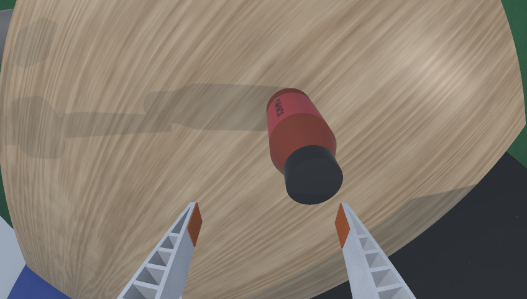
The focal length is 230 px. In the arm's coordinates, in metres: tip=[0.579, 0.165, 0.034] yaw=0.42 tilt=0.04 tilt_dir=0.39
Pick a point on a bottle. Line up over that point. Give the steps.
Bottle: pixel (302, 147)
Going straight down, the gripper lands at: (264, 127)
Error right in the picture ~ 0.018 m
Error up in the picture ~ 0.030 m (measured parallel to the ground, though from here the point appears below the landing spot)
Picture right, in the arm's axes = (cos(yaw), sin(yaw)) = (cos(0.42), sin(0.42)) = (0.913, 0.408)
Picture up, in the arm's axes = (-sin(yaw), cos(yaw)) = (-0.408, 0.913)
Move = error right * picture right + error up * picture up = 0.018 * (0.913, 0.408) + 0.030 * (-0.408, 0.913) = (0.004, 0.035) m
Goal = tip + move = (0.579, 0.165) + (0.004, 0.035) = (0.583, 0.200) m
Distance to move = sqrt(0.004**2 + 0.035**2) = 0.035 m
Lined up before moving (within 0.02 m)? 0.035 >= 0.02, so no
